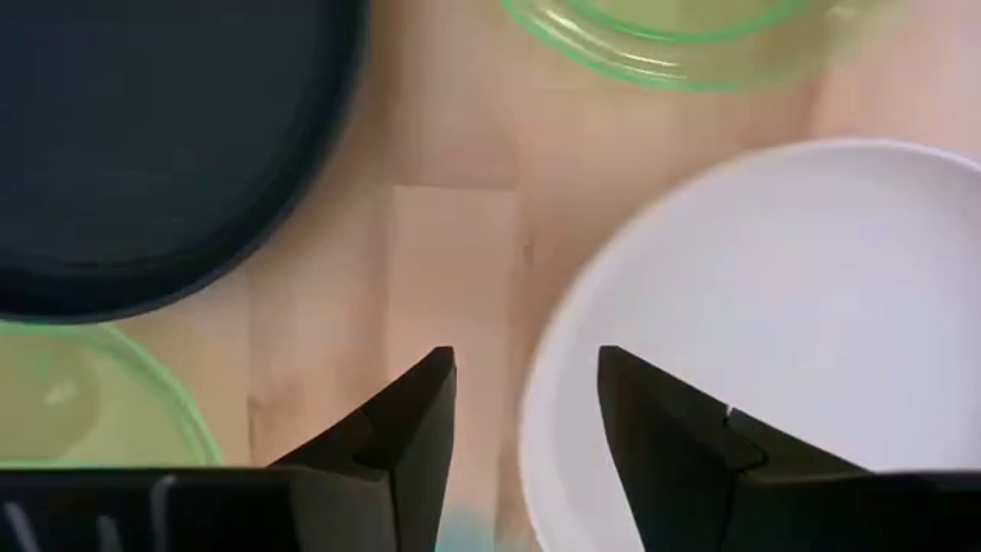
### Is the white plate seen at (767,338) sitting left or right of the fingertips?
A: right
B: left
A

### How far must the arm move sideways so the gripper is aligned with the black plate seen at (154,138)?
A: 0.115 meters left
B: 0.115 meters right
A

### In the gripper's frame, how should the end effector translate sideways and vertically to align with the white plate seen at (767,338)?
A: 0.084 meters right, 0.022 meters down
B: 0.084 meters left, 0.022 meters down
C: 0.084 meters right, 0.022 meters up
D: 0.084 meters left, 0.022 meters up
A

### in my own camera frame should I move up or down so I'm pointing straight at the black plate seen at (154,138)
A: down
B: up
B

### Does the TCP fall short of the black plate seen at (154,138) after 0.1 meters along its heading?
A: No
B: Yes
A

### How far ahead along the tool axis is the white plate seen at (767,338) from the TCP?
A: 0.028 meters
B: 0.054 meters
B

